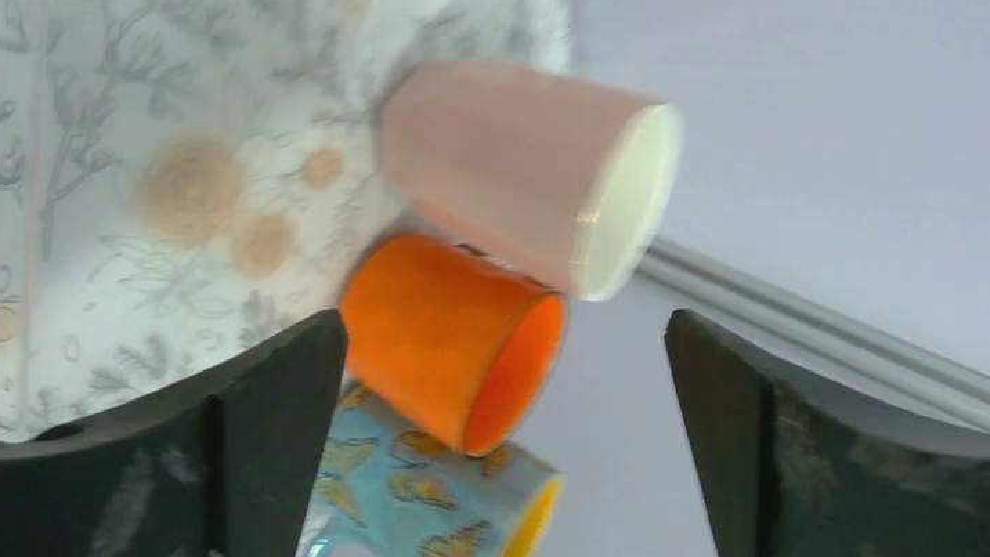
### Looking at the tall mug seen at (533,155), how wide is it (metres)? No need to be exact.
0.07 metres.

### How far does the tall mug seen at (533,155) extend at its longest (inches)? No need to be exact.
5 inches.

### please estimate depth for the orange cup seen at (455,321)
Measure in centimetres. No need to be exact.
26 centimetres.

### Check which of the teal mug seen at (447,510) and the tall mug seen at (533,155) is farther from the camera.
The teal mug.

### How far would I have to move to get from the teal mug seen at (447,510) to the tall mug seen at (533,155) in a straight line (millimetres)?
172 millimetres.

